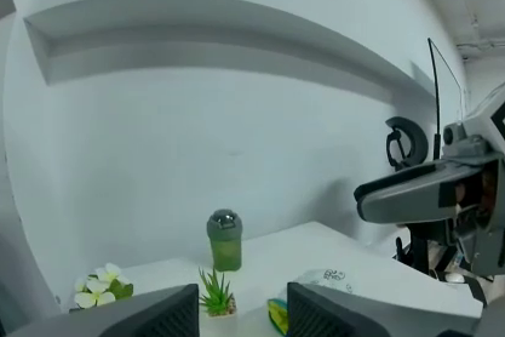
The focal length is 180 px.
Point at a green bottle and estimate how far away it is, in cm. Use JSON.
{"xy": [224, 224], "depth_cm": 40.6}
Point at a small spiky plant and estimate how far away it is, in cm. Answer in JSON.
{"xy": [218, 302], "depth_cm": 27.3}
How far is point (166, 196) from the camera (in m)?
0.564
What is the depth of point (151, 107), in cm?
48.8
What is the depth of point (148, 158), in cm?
51.8
